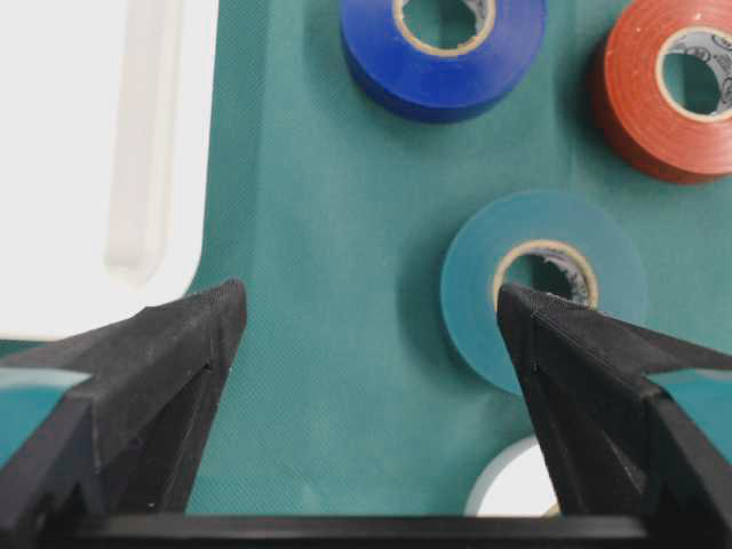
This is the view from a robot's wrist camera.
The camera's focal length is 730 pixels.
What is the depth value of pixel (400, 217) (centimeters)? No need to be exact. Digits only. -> 27
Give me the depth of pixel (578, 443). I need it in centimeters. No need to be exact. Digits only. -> 13
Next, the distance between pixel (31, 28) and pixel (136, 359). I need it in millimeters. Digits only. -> 212
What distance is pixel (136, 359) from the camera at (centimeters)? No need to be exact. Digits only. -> 11
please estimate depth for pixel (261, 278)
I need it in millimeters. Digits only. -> 264
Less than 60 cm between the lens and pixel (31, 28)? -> Yes.
